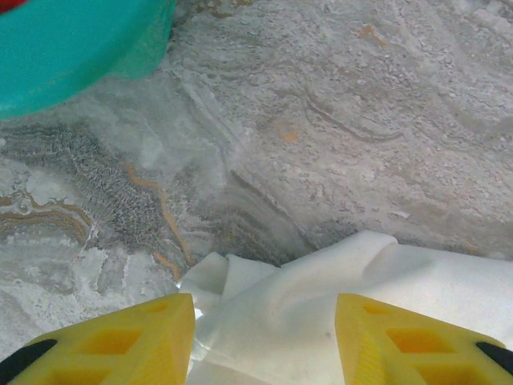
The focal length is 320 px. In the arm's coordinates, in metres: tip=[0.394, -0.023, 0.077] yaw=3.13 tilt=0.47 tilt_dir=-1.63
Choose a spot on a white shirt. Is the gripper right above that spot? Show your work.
White shirt: pixel (337, 281)
Going straight down, the gripper lands at: (262, 277)
Gap right in the picture ≈ 0.033 m
Gap up in the picture ≈ -0.003 m
Picture right, in the arm's axes = (cos(yaw), sin(yaw)) = (cos(3.13), sin(3.13)) = (-1.000, 0.012)
Picture up, in the arm's axes = (-sin(yaw), cos(yaw)) = (-0.012, -1.000)
Move = gap right × picture right + gap up × picture up = 0.033 × (-1.000, 0.012) + (-0.003) × (-0.012, -1.000) = (-0.033, 0.003) m
Target = tip + move = (0.394, -0.023) + (-0.033, 0.003) = (0.361, -0.020) m
Distance to move = √((-0.033)² + 0.003²) = 0.033 m
Lined up (within 0.02 m)? 0.033 ≥ 0.02, so no
